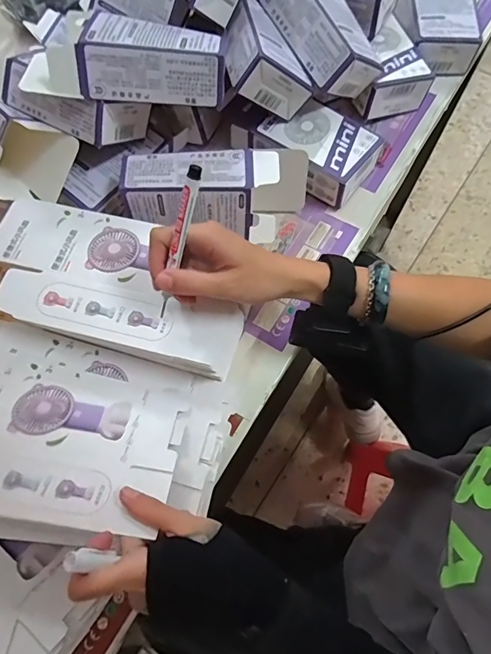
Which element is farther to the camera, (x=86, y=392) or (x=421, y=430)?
(x=421, y=430)

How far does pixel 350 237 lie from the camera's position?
0.474 m

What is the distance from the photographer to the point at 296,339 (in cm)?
39.4

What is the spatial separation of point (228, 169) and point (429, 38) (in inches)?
12.48

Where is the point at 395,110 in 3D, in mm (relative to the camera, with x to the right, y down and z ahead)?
(186, -269, 513)

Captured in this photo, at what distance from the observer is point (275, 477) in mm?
1061

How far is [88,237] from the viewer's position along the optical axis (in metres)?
0.417

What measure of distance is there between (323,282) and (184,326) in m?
0.130

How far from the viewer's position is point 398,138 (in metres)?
0.509

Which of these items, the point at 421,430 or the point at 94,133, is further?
the point at 421,430

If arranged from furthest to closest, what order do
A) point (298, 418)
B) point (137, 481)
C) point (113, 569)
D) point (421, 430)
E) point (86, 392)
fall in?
point (298, 418) → point (421, 430) → point (86, 392) → point (137, 481) → point (113, 569)

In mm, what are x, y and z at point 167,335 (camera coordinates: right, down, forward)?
(-70, 7, 370)

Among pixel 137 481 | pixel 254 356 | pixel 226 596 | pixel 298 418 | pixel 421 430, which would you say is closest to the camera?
pixel 137 481

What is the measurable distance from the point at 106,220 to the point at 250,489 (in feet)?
2.699

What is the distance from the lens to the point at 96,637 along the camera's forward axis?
1.177 feet

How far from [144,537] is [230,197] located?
31.9cm

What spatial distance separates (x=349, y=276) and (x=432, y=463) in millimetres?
288

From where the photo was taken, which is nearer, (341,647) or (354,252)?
(341,647)

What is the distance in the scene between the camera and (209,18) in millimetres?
431

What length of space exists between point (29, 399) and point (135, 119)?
31.2 cm

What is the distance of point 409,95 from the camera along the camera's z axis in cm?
49.8

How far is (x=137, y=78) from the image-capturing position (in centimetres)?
38.9

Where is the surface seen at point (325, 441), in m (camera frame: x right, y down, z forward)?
(0.207, 0.298, 1.075)
